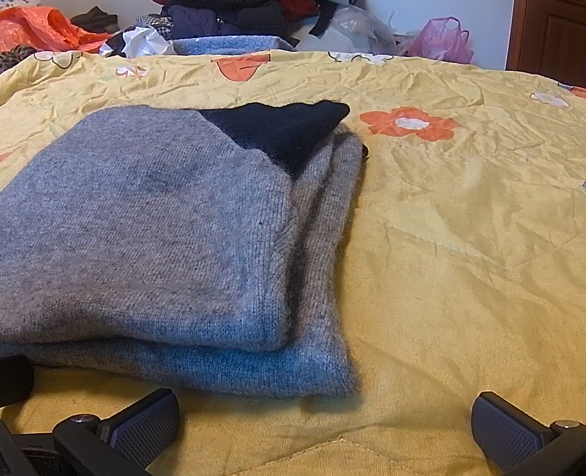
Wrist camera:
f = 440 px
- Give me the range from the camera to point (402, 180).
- 28.4 centimeters
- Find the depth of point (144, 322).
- 13.8 centimeters
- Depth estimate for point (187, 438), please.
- 13.0 centimeters
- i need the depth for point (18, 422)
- 13.2 centimeters
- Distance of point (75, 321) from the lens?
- 14.4 centimeters
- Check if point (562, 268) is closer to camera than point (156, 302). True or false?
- false
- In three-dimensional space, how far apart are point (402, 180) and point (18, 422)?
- 25.5 centimeters
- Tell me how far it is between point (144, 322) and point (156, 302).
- 0.8 centimeters
